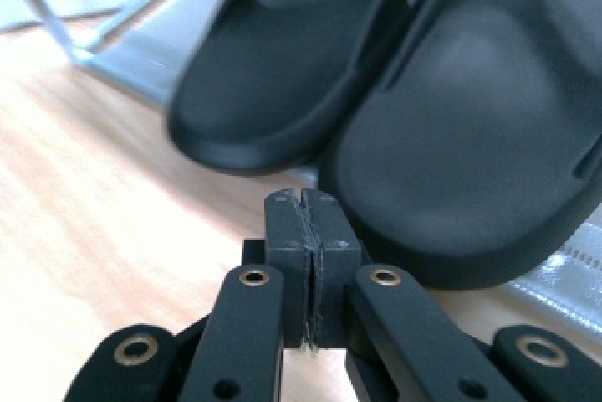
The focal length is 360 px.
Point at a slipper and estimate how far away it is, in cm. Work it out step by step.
Location: (472, 166)
Edges: (389, 65), (595, 206)
Apparent span = √((595 - 389)² + (206 - 65)²) = 250 px
True span ≈ 9.1 cm
Distance = focal length × true span / apparent span = 360 × 9.1 / 250 = 13.1 cm
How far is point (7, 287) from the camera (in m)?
0.176
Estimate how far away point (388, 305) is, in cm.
6.3
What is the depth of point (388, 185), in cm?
13.1
